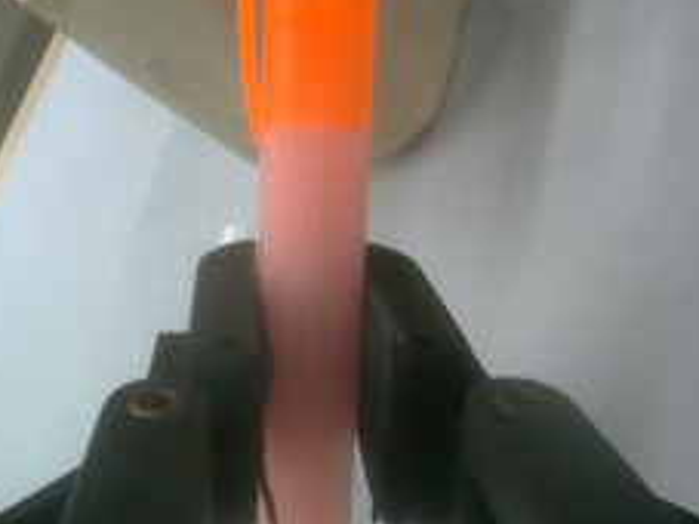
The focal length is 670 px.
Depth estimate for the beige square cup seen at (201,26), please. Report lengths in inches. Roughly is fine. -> 6 in.
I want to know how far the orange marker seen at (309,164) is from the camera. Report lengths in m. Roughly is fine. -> 0.08 m.
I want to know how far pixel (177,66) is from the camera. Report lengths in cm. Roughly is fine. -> 17 cm.
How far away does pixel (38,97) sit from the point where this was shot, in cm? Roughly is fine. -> 51 cm.
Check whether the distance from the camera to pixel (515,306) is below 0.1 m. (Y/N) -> N.
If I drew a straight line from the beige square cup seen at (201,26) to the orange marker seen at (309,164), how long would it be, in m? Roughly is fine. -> 0.09 m.
